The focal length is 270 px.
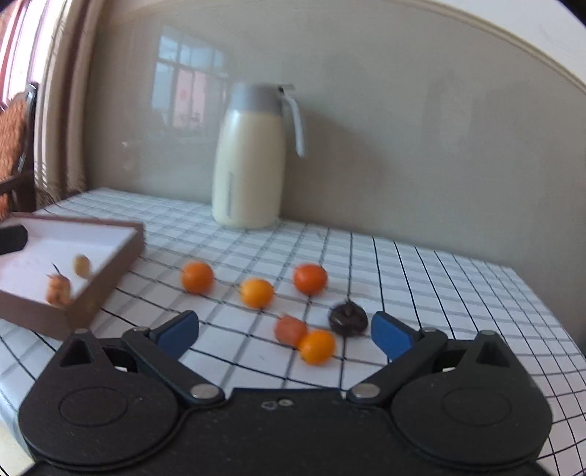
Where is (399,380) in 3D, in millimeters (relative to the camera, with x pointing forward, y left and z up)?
(61, -29, -34)

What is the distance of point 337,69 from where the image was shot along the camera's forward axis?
471 millimetres

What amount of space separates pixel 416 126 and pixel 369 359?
1.534 feet

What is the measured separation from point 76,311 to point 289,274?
0.914 ft

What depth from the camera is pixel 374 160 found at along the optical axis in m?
0.527

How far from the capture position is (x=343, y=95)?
0.490 meters

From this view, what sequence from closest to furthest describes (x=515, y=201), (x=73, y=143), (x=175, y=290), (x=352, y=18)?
(x=175, y=290)
(x=352, y=18)
(x=515, y=201)
(x=73, y=143)

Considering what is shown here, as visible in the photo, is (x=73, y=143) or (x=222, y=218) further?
(x=73, y=143)

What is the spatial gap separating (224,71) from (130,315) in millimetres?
548

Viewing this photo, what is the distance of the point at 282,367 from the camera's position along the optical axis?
0.231 metres

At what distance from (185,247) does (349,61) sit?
1.596 feet

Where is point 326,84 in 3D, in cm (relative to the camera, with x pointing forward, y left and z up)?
(48.9, -7.8, 34.2)

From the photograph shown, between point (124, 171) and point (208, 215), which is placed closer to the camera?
point (208, 215)

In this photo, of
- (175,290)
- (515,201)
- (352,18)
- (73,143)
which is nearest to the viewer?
(175,290)

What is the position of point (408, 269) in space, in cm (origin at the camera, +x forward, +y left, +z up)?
(44.6, -21.1, -3.4)

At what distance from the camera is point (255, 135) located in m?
0.441

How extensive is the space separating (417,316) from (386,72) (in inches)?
18.50

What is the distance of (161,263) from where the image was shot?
0.365 metres

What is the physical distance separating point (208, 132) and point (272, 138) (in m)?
0.219

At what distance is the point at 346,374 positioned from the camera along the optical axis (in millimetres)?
231

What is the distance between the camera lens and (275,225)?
0.560 meters

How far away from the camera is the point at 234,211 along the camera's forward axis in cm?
48.9

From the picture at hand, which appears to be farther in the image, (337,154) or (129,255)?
(337,154)
